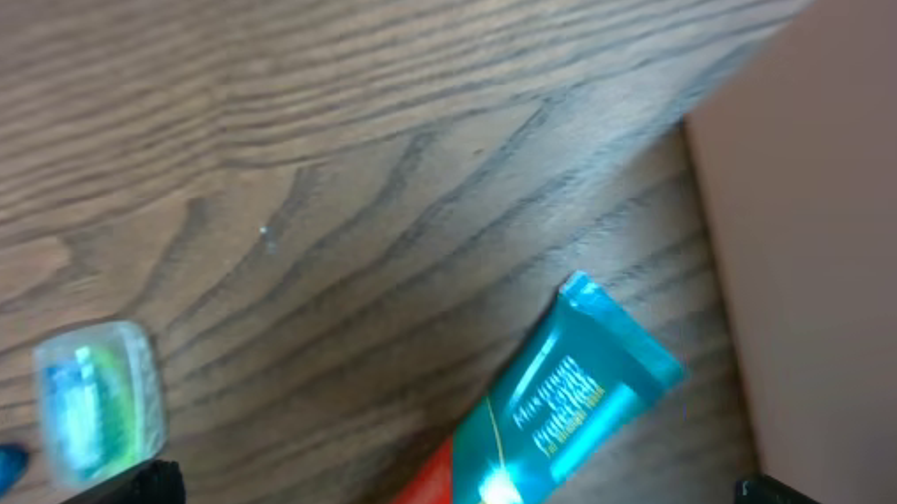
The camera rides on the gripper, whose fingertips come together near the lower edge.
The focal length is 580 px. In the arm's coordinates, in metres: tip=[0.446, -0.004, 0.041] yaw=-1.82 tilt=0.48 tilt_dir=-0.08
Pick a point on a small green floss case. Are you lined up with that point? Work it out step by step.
Small green floss case: at (96, 402)
Spot straight below the gripper: (464, 438)
Gap right in the picture ≈ -0.088 m
Gap up in the picture ≈ 0.006 m
Picture right, in the arm's axes = (cos(yaw), sin(yaw)) = (cos(-1.82), sin(-1.82)) = (-0.247, -0.969)
Picture up, in the arm's axes = (-sin(yaw), cos(yaw)) = (0.969, -0.247)
Move = gap right × picture right + gap up × picture up = -0.088 × (-0.247, -0.969) + 0.006 × (0.969, -0.247) = (0.028, 0.084) m
Goal = tip + move = (0.446, -0.004) + (0.028, 0.084) = (0.474, 0.080) m
Distance to move = √(0.028² + 0.084²) = 0.089 m
Lined up (within 0.02 m)? 0.089 ≥ 0.02, so no
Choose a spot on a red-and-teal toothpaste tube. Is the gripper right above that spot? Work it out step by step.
Red-and-teal toothpaste tube: at (510, 464)
Spot straight below the gripper: (464, 438)
Gap right in the picture ≈ 0.010 m
Gap up in the picture ≈ -0.005 m
Picture right, in the arm's axes = (cos(yaw), sin(yaw)) = (cos(-1.82), sin(-1.82)) = (-0.247, -0.969)
Picture up, in the arm's axes = (-sin(yaw), cos(yaw)) = (0.969, -0.247)
Move = gap right × picture right + gap up × picture up = 0.010 × (-0.247, -0.969) + (-0.005) × (0.969, -0.247) = (-0.007, -0.008) m
Goal = tip + move = (0.446, -0.004) + (-0.007, -0.008) = (0.439, -0.012) m
Distance to move = √((-0.007)² + (-0.008)²) = 0.011 m
Lined up (within 0.02 m)? 0.011 < 0.02, so yes
